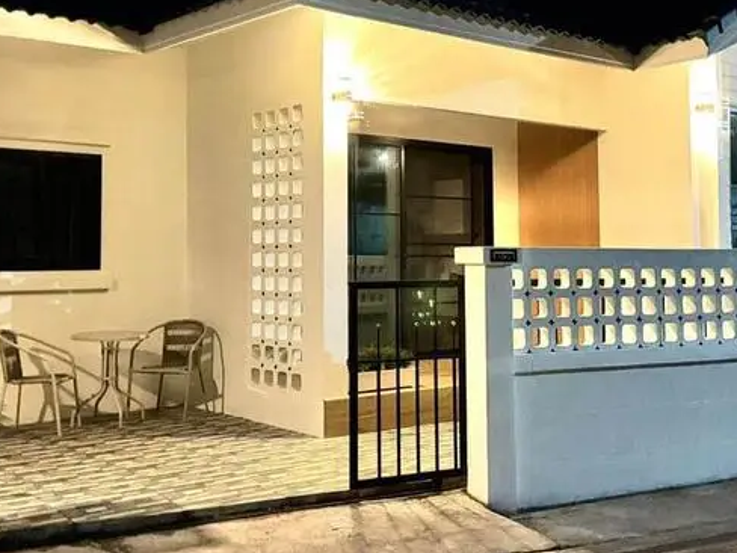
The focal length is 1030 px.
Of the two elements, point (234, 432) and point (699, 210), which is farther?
point (699, 210)

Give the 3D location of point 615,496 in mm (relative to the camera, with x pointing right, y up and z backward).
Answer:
(1663, -1470, -7079)

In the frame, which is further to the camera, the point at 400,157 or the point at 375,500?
the point at 400,157

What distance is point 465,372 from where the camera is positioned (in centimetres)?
683

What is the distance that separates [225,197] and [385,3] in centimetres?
266

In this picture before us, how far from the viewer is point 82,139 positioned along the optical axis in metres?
9.54

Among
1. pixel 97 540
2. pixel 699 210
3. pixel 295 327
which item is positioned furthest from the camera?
pixel 699 210

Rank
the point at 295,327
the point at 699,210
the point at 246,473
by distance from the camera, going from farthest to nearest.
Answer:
the point at 699,210 → the point at 295,327 → the point at 246,473

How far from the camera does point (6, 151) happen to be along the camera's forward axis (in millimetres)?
9206

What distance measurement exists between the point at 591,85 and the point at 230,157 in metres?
4.11

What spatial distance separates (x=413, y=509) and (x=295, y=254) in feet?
9.56

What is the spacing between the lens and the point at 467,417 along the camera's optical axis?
683 centimetres

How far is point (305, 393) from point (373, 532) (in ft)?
8.69

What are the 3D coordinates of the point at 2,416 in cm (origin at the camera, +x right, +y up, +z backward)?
(-317, -120, -908)

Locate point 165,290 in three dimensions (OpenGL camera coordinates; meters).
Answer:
(-1.99, -0.13, -10.18)

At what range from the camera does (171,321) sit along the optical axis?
10168mm

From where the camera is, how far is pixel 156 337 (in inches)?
400

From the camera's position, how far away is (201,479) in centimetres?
715

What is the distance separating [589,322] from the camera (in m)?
6.97

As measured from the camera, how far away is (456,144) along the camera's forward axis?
37.3ft

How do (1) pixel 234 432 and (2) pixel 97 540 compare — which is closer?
(2) pixel 97 540

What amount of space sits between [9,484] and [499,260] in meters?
3.56

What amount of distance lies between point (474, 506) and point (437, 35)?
4.30 meters
